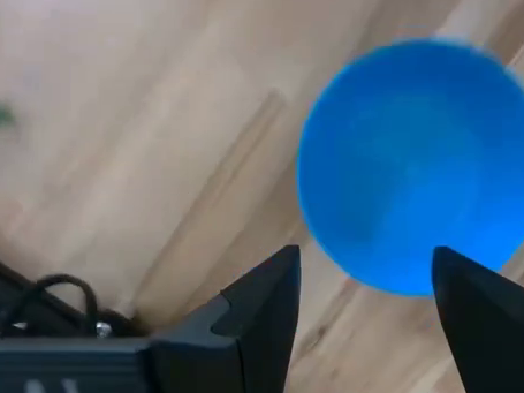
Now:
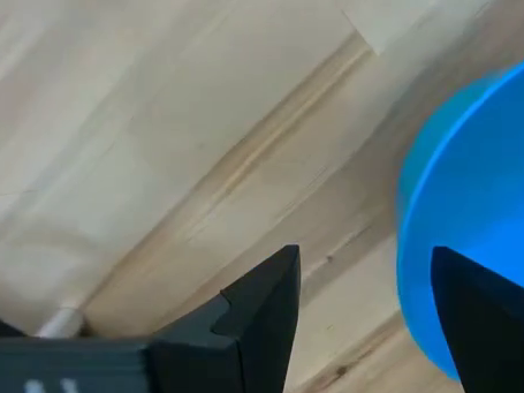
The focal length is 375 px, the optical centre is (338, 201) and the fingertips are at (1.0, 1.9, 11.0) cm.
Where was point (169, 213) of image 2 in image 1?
[182, 221]
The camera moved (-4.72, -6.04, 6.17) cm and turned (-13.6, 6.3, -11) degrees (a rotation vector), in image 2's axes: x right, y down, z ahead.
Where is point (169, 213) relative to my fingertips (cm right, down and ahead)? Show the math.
In image 1: (182, 221)
Lens distortion: small
With the camera's turn undone = (182, 221) rotated by (13.6, -6.3, 11) degrees = (134, 93)
Shift in y = 93 - 213 = -120 px
Pixels from centre = 93 - 201 = -108 px
Depth = (focal length · move down - pixels from centre · move ahead) / shift = (375 · (-6.04) - (-108) · 6.17) / (-120) = (-2265 - (-666.36)) / (-120) = -1598.64 / (-120) = 13.3 cm
Right of the camera = (x - centre x) · depth / focal length = (169 - 338) · 13.3 / 375 = -6.0 cm
Down from the camera = (y - centre y) · depth / focal length = (213 - 201) · 13.3 / 375 = 0.4 cm
From the fingertips = (right, down, depth) - fingertips = (-6.0, 0.4, 13.3) - (1.0, 1.9, 11.0) = (-7.0, -1.5, 2.3) cm
Between the fingers? no
